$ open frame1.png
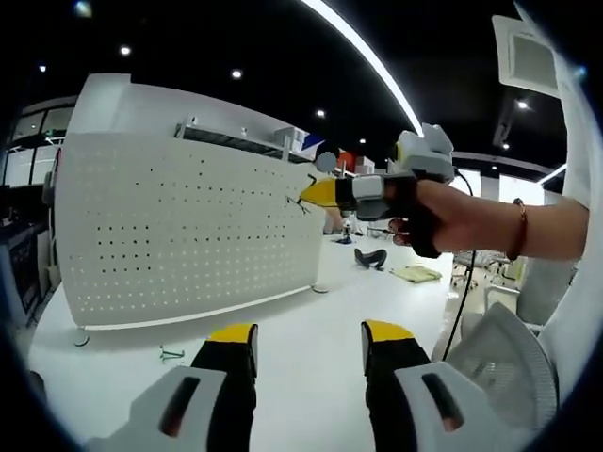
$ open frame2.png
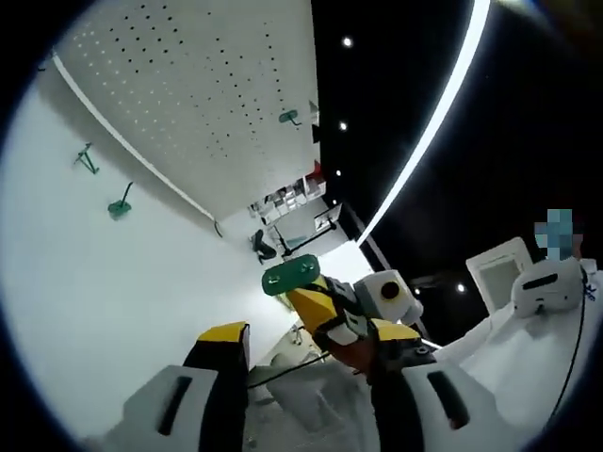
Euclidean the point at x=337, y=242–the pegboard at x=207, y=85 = 220.9 inches
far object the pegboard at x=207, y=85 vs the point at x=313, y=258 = the pegboard at x=207, y=85
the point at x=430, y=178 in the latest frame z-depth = 91.9 inches
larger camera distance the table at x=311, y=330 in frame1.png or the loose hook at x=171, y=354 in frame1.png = the table
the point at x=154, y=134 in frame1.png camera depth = 70.5 inches
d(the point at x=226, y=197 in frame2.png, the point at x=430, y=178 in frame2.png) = 107.9 inches
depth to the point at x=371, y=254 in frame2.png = 212.2 inches
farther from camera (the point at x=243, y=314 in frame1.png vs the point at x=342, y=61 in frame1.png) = the point at x=342, y=61 in frame1.png
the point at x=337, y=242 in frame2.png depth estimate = 224.8 inches
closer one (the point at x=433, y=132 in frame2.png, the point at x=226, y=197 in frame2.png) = the point at x=226, y=197 in frame2.png
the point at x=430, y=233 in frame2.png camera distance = 114.8 inches
